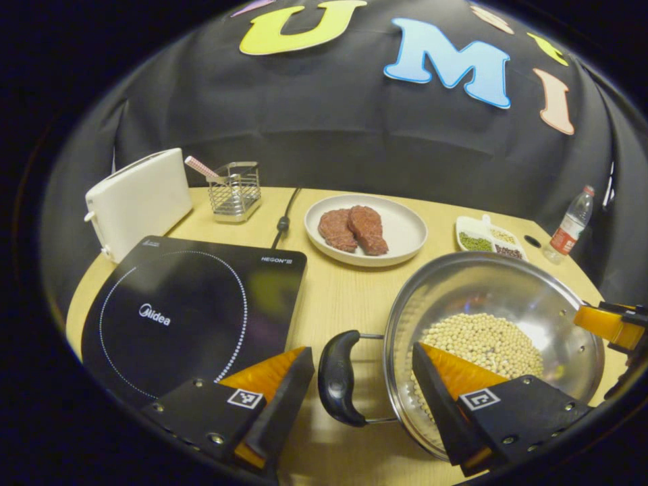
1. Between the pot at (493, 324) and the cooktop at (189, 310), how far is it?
13.6 inches
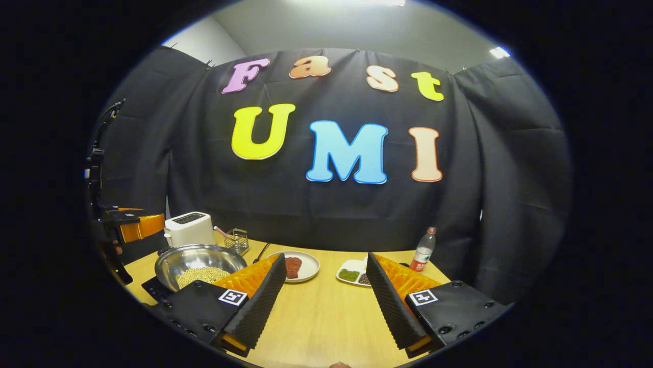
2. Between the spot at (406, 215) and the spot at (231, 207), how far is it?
34.1 inches
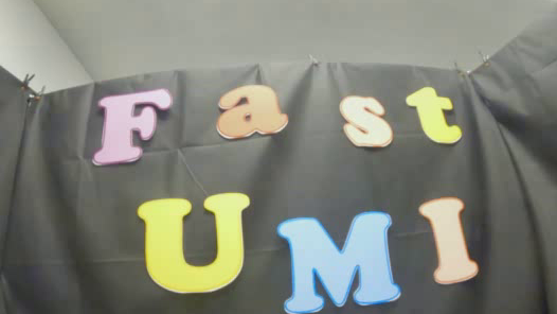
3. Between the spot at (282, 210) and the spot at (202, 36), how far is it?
82.9 inches
